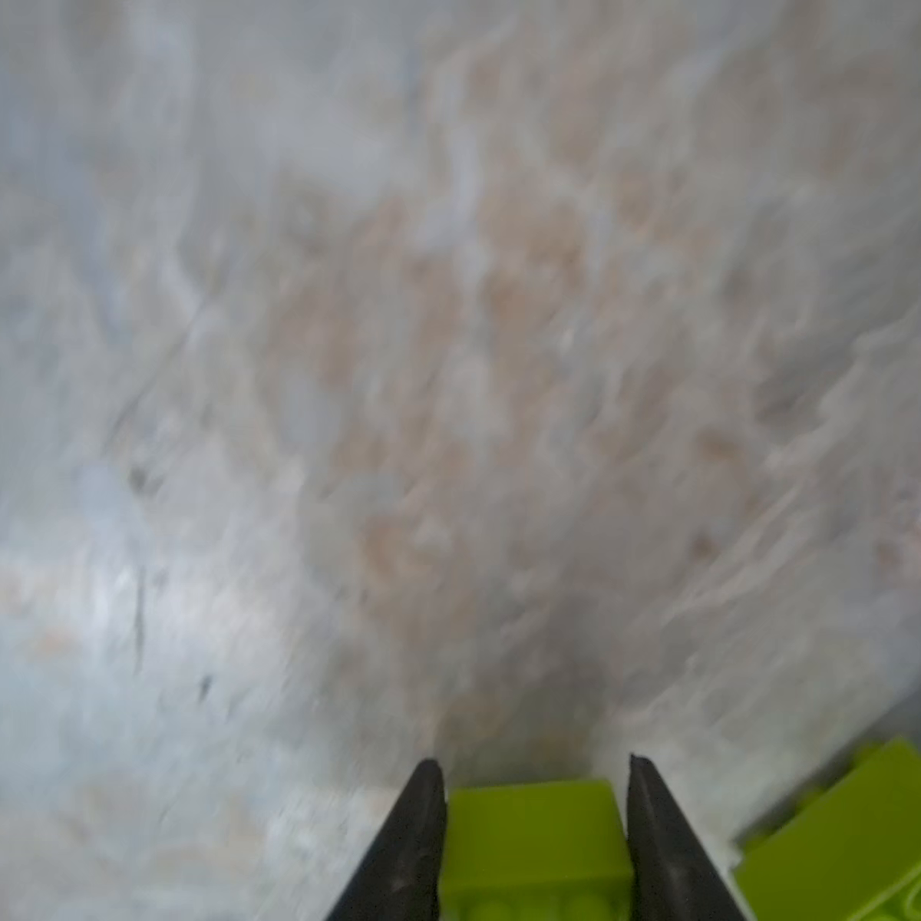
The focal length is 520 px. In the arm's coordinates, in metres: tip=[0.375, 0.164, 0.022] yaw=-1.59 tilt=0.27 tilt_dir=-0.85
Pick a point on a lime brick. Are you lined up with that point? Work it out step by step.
Lime brick: pixel (535, 837)
Where the gripper would land: (530, 782)
Error right in the picture ≈ -0.002 m
Error up in the picture ≈ 0.002 m
Picture right, in the arm's axes = (cos(yaw), sin(yaw)) = (cos(-1.59), sin(-1.59)) = (-0.019, -1.000)
Picture up, in the arm's axes = (-sin(yaw), cos(yaw)) = (1.000, -0.019)
Move = error right × picture right + error up × picture up = -0.002 × (-0.019, -1.000) + 0.002 × (1.000, -0.019) = (0.002, 0.002) m
Target = tip + move = (0.375, 0.164) + (0.002, 0.002) = (0.377, 0.166) m
Distance to move = √(0.002² + 0.002²) = 0.003 m
Lined up (within 0.02 m)? 0.003 < 0.02, so yes
